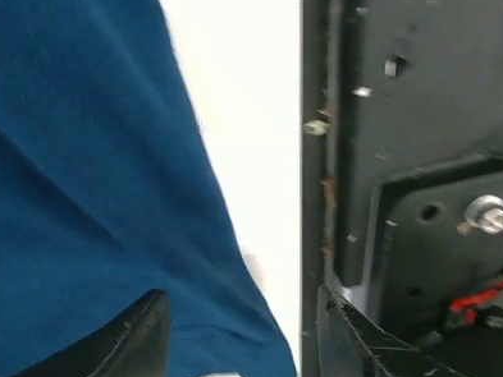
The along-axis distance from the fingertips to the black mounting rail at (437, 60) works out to 2.0 inches.
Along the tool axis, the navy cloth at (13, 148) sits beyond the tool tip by 0.9 inches.
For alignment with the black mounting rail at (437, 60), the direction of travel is right.
